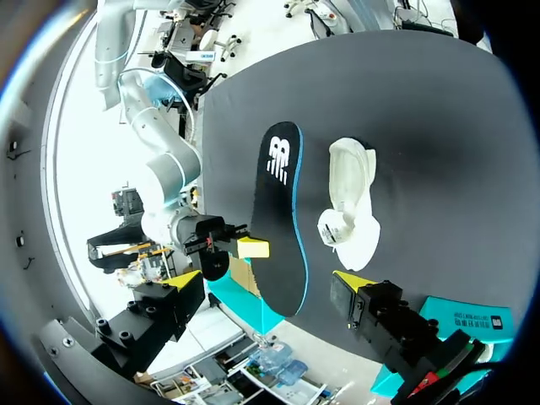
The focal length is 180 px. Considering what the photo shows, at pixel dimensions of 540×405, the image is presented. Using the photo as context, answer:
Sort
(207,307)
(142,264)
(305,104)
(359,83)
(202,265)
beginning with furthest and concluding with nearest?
(207,307) → (142,264) → (305,104) → (359,83) → (202,265)

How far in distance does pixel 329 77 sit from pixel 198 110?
74.8cm

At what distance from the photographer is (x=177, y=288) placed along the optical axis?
76 mm

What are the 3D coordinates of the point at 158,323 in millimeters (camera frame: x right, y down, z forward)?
(-45, 47, 50)

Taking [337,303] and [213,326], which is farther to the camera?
[213,326]

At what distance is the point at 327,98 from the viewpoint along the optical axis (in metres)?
0.37

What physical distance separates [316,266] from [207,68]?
309.7 cm

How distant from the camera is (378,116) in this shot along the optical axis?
30.1 cm

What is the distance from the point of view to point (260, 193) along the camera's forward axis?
0.729 feet

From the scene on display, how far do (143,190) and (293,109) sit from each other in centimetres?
44.0

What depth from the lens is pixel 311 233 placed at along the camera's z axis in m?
0.48

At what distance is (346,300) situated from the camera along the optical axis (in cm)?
7.7

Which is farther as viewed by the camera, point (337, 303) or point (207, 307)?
point (207, 307)

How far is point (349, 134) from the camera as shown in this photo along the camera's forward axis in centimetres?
36.0

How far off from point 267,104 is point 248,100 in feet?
0.33

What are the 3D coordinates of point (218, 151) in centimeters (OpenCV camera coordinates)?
(-22.1, -24.4, 73.5)

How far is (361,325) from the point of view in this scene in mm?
58

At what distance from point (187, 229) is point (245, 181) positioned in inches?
15.37

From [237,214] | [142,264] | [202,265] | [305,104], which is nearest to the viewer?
[202,265]

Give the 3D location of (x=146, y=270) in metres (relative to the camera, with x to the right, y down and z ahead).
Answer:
(-2.183, 1.134, 2.493)

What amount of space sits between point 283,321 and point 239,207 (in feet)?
5.85

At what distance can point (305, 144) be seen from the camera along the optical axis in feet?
1.46

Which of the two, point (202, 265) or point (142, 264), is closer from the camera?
point (202, 265)
